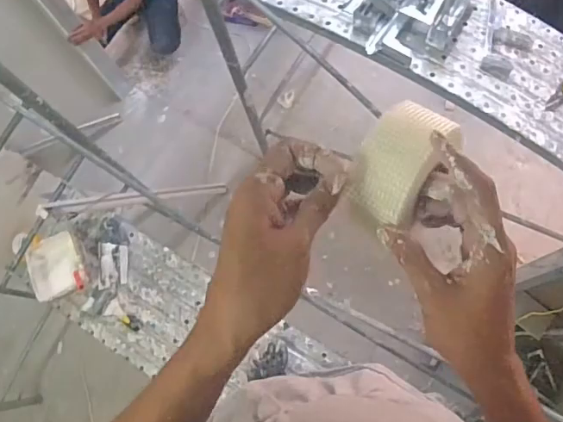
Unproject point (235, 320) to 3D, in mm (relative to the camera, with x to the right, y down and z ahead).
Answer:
(-31, 73, 346)

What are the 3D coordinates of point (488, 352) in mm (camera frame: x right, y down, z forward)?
(147, 98, 346)

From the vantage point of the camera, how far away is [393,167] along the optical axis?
37.6 centimetres

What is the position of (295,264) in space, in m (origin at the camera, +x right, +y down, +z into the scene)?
(0.009, 0.035, 0.350)

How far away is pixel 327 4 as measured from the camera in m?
1.355

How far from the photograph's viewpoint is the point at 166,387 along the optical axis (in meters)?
0.357

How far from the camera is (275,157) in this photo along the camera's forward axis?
0.370 m

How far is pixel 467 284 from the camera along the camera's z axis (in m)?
0.349

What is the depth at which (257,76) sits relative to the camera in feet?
7.969

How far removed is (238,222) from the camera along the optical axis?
35.5cm

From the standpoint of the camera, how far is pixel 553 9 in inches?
75.20

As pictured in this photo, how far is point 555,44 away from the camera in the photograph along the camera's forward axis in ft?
4.163
